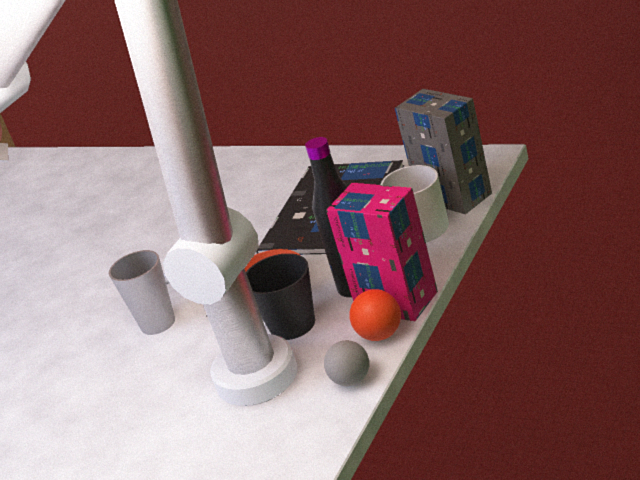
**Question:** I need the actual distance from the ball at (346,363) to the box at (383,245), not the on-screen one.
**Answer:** 0.5 feet.

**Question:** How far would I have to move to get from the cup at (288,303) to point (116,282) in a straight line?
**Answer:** 0.8 feet.

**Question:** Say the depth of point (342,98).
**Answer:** 14.4 feet.

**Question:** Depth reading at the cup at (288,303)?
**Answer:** 4.8 feet.

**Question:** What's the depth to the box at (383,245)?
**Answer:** 4.6 feet.

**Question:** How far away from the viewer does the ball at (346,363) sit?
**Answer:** 4.4 feet.

